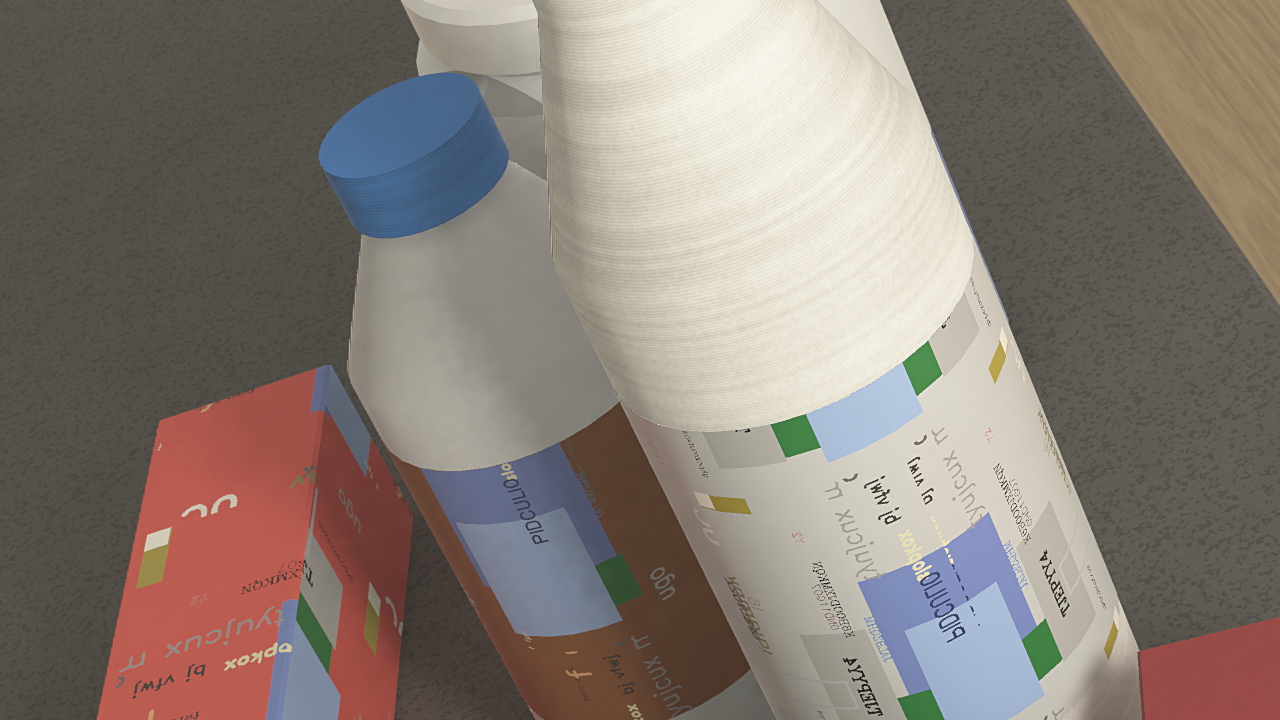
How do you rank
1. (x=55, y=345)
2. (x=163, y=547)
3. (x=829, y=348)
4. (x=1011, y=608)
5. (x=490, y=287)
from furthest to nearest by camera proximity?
(x=55, y=345) → (x=163, y=547) → (x=490, y=287) → (x=1011, y=608) → (x=829, y=348)

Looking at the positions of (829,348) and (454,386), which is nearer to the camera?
(829,348)

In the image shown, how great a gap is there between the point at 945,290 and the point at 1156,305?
193 millimetres

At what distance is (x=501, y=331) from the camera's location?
1.819 feet

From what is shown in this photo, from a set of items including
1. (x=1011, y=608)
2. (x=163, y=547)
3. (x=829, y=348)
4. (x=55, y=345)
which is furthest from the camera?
(x=55, y=345)

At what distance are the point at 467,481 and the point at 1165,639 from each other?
12.9 centimetres

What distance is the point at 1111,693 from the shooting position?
52.6 cm

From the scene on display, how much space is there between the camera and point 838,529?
1.606 ft

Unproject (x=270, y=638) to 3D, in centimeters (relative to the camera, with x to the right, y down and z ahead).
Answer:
(-6.9, 5.2, 61.3)

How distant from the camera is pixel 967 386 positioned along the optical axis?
1.602ft

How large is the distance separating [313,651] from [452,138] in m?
0.122

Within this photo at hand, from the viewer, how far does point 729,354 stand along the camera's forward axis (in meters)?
0.472

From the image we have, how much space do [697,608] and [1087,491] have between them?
8.7 cm

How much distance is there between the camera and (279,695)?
597mm

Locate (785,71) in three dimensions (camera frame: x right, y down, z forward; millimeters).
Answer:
(21, -41, 463)

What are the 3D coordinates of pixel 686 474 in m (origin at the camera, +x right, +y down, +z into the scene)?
(0.007, 0.017, 0.494)

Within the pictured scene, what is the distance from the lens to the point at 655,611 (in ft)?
1.915

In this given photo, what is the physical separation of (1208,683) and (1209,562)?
0.355 ft

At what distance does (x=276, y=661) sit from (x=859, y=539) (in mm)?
156

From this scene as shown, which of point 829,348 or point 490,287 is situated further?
point 490,287

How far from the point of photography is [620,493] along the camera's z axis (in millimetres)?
571

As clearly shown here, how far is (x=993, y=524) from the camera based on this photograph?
498 mm
